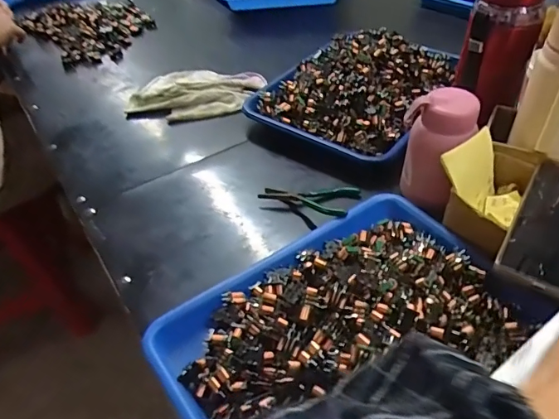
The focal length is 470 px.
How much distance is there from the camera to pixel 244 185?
627mm

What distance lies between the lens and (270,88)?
741mm

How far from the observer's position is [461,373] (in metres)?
0.202

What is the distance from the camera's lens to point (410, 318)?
0.391 meters

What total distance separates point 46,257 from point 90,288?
19.6cm

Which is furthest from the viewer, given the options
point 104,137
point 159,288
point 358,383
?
point 104,137

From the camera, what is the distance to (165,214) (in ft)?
1.921

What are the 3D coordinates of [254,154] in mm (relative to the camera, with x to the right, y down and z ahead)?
(-36, -80, 676)

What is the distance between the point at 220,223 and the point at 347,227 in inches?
6.28

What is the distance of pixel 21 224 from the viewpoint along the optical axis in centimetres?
113.2

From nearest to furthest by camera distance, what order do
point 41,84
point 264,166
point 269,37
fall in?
1. point 264,166
2. point 41,84
3. point 269,37

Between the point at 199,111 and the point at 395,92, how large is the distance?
0.307 metres

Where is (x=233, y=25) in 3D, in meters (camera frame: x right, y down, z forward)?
(-0.104, -0.416, 1.056)

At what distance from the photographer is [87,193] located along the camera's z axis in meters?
0.638

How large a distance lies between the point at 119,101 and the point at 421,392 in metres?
0.726

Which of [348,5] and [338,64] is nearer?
[338,64]

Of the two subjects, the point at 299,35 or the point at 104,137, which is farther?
the point at 299,35

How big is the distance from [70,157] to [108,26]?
0.417 m

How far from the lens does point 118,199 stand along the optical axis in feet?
1.988

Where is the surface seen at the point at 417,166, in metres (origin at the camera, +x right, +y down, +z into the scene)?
(0.162, -0.050, 0.551)

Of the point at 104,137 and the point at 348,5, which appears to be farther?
the point at 348,5

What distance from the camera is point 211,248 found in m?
0.558

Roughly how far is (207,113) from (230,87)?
6.9 cm
